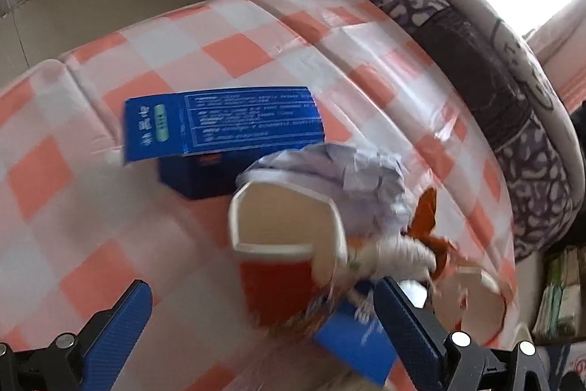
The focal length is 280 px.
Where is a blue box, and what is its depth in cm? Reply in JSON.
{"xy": [205, 136], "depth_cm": 17.6}
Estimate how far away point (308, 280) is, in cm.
11.7
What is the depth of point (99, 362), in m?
0.063
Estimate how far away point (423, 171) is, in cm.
27.4
